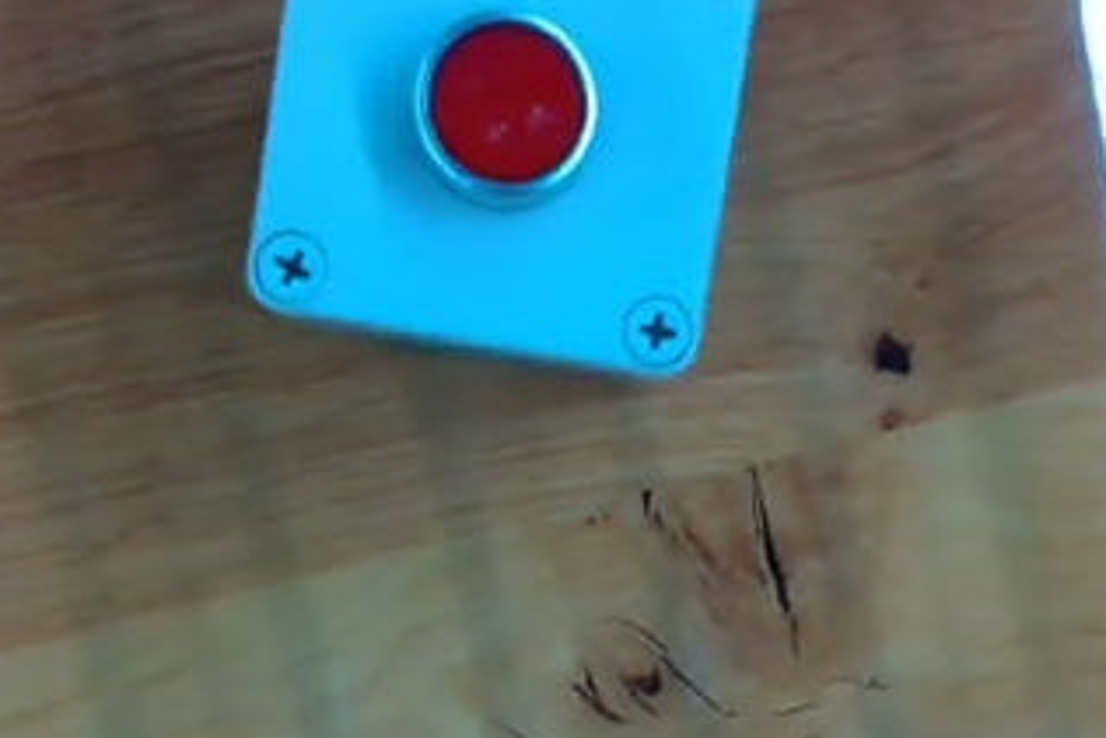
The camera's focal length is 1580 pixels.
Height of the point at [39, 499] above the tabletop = 0.0 inches
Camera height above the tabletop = 13.5 inches
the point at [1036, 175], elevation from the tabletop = 0.0 inches
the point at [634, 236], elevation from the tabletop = 3.3 inches
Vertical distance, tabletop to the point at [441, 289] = 3.3 inches
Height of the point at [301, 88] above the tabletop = 3.3 inches
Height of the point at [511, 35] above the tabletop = 3.8 inches
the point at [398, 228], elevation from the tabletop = 3.3 inches
